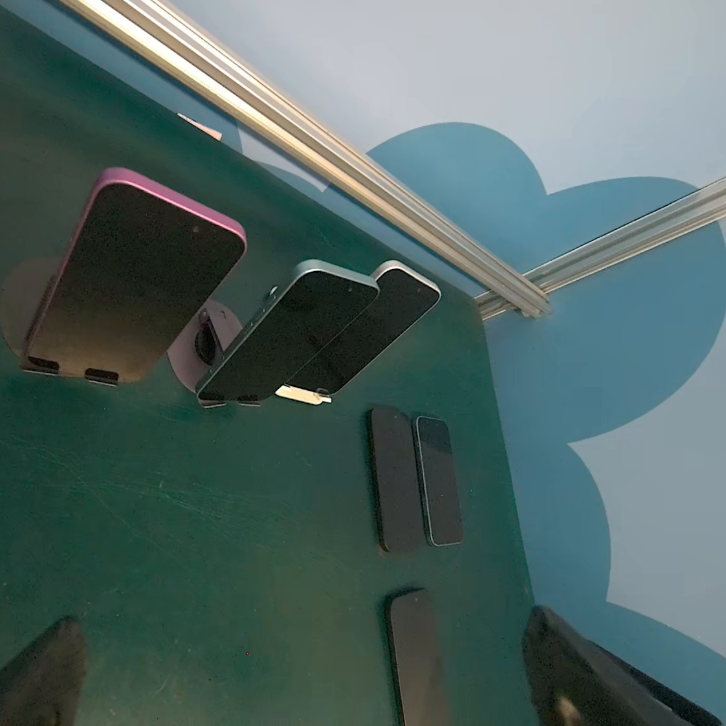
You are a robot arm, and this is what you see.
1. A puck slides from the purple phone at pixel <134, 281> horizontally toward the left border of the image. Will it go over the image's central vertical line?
no
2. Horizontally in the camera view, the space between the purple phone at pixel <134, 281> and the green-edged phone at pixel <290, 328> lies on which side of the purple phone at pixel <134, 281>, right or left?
right
